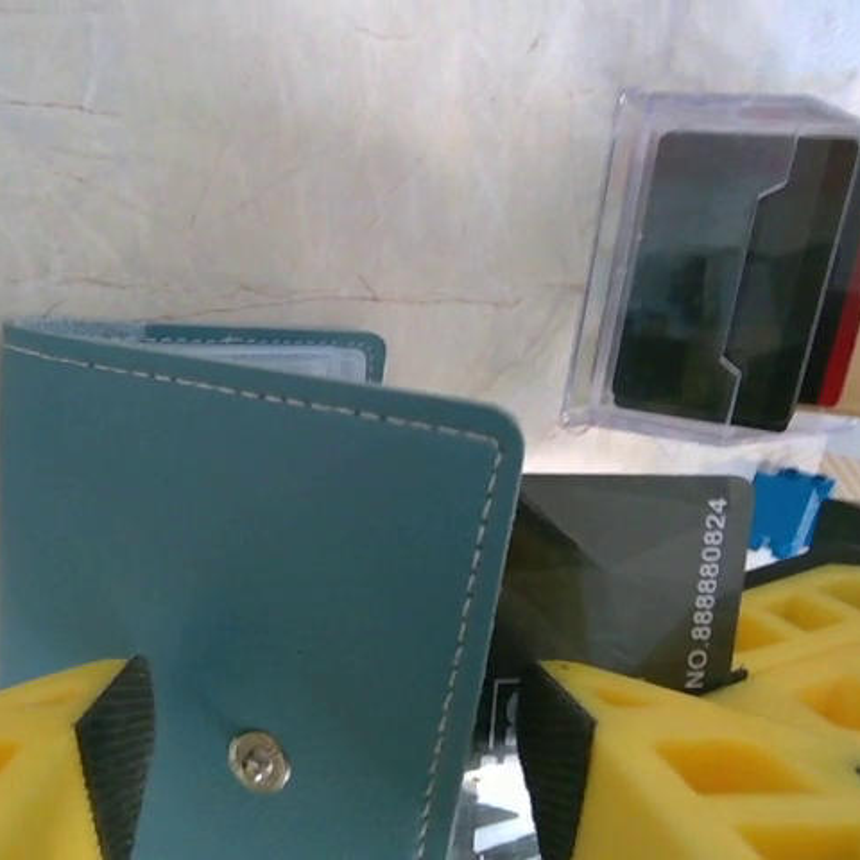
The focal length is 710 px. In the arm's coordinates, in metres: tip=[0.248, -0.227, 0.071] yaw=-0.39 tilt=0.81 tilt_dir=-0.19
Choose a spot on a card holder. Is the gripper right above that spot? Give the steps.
Card holder: at (230, 518)
Going straight down, the gripper lands at: (336, 698)
Gap right in the picture ≈ -0.007 m
Gap up in the picture ≈ 0.025 m
Picture right, in the arm's axes = (cos(yaw), sin(yaw)) = (cos(-0.39), sin(-0.39)) = (0.925, -0.380)
Picture up, in the arm's axes = (-sin(yaw), cos(yaw)) = (0.380, 0.925)
Move = gap right × picture right + gap up × picture up = -0.007 × (0.925, -0.380) + 0.025 × (0.380, 0.925) = (0.003, 0.026) m
Target = tip + move = (0.248, -0.227) + (0.003, 0.026) = (0.251, -0.201) m
Distance to move = √(0.003² + 0.026²) = 0.026 m
Lined up (within 0.02 m)? 0.026 ≥ 0.02, so no
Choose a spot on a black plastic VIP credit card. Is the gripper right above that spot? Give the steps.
Black plastic VIP credit card: at (624, 568)
Going straight down, the gripper lands at: (336, 698)
Gap right in the picture ≈ 0.029 m
Gap up in the picture ≈ 0.017 m
Picture right, in the arm's axes = (cos(yaw), sin(yaw)) = (cos(-0.39), sin(-0.39)) = (0.925, -0.380)
Picture up, in the arm's axes = (-sin(yaw), cos(yaw)) = (0.380, 0.925)
Move = gap right × picture right + gap up × picture up = 0.029 × (0.925, -0.380) + 0.017 × (0.380, 0.925) = (0.033, 0.005) m
Target = tip + move = (0.248, -0.227) + (0.033, 0.005) = (0.281, -0.222) m
Distance to move = √(0.033² + 0.005²) = 0.033 m
Lined up (within 0.02 m)? 0.033 ≥ 0.02, so no
